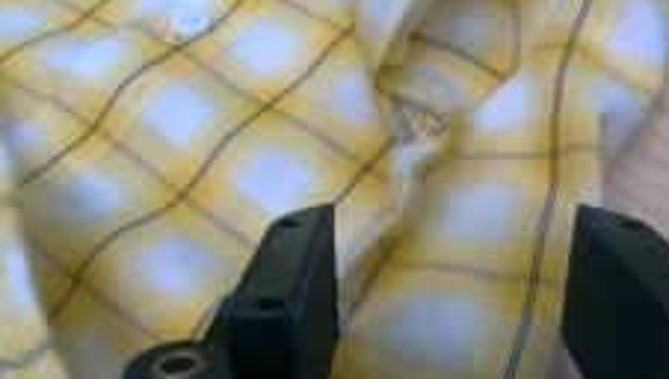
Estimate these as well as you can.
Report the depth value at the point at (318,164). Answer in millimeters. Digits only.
145
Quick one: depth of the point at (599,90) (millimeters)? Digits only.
135
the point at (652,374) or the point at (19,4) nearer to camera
point at (652,374)
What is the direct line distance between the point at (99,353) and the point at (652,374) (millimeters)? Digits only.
101
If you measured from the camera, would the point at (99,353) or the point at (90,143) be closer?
point at (99,353)
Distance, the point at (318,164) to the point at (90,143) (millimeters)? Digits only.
55
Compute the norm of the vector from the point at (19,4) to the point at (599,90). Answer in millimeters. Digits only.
159
